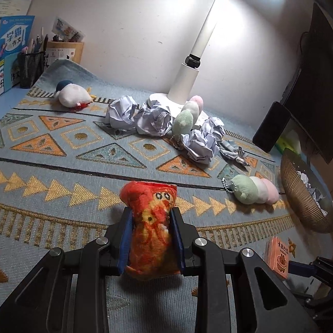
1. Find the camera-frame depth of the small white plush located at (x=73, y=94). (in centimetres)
around 20.0 cm
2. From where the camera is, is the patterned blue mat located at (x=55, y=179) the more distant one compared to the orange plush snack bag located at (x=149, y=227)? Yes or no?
yes
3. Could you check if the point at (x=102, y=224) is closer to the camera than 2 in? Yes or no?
no
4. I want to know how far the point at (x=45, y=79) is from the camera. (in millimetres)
around 222 mm
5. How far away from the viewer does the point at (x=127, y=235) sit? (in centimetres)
around 8.7 cm
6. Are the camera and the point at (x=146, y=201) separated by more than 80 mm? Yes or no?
yes
